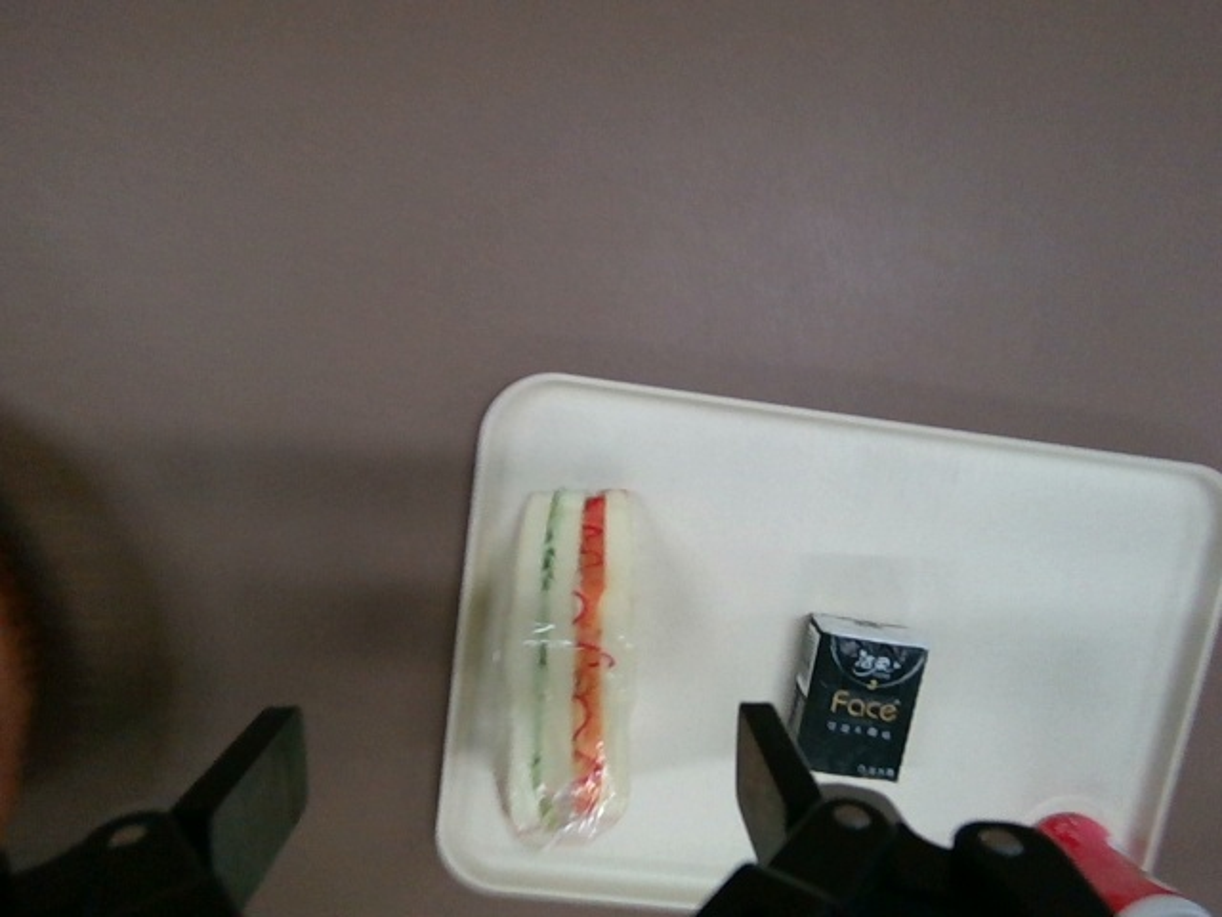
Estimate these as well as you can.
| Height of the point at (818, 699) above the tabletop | 2.7cm |
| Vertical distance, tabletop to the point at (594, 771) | 6.5cm |
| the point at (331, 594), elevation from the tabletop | 0.0cm |
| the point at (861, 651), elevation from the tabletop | 2.8cm |
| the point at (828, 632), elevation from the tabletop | 2.5cm |
